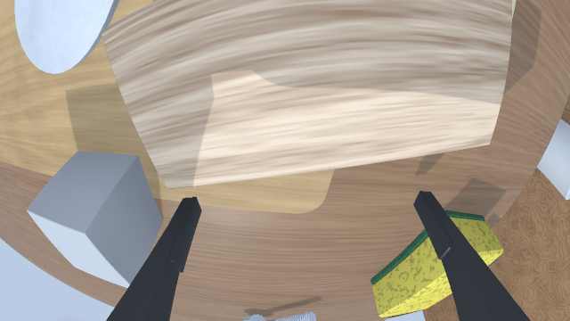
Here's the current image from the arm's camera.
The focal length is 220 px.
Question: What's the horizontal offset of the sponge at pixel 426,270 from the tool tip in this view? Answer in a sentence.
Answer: Compared with the fingertips, the sponge at pixel 426,270 sits off to the side by 8.6 cm right.

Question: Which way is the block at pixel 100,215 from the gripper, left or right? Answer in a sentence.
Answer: The side of the gripper that the block at pixel 100,215 is on is the left.

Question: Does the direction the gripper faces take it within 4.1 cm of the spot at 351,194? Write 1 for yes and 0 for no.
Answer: 1

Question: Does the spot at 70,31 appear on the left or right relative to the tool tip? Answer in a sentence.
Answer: The lateral correction needed for the spot at 70,31 is to the left.

